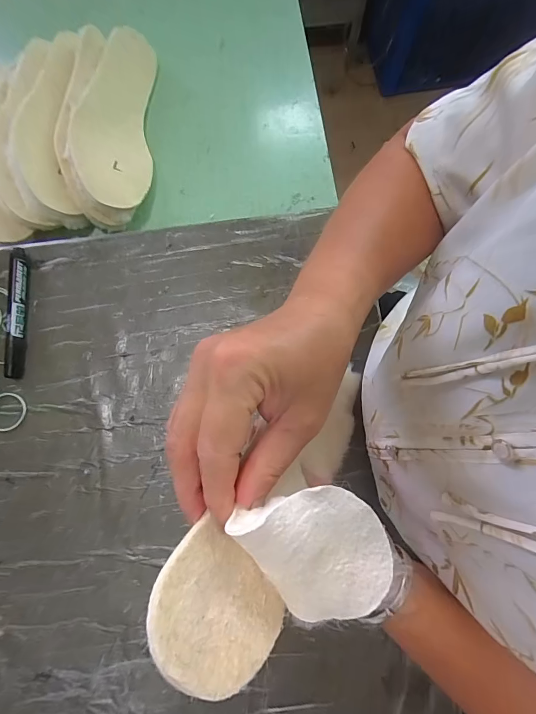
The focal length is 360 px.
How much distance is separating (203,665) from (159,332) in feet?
1.01

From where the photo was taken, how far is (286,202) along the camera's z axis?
0.48 m

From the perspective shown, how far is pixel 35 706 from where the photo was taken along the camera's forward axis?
0.33 meters

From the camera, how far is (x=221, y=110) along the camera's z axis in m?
0.54

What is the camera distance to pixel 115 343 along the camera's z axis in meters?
0.40

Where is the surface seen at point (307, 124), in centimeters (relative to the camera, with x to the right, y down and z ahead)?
(5.6, -32.7, 50.3)

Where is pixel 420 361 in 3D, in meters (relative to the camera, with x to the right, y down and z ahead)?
(0.107, 0.003, 0.251)

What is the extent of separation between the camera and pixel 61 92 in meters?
0.46

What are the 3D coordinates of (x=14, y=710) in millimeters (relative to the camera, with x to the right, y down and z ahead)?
(-233, 325, 330)

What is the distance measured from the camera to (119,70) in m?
0.49

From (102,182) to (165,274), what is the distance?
0.460 ft

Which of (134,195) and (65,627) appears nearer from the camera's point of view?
(65,627)

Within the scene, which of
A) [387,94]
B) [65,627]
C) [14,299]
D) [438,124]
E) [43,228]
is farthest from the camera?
[387,94]

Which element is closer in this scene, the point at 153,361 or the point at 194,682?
the point at 194,682

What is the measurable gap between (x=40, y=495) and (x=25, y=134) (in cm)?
42.2

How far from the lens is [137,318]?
40.2cm

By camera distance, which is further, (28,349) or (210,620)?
(28,349)

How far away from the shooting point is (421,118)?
0.27 m

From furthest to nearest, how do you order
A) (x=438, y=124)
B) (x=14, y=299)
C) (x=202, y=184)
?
(x=202, y=184), (x=14, y=299), (x=438, y=124)

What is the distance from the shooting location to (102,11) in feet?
1.83

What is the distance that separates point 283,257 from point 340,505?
309mm

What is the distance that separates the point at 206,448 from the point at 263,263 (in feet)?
0.96

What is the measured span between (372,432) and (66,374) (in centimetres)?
32.2
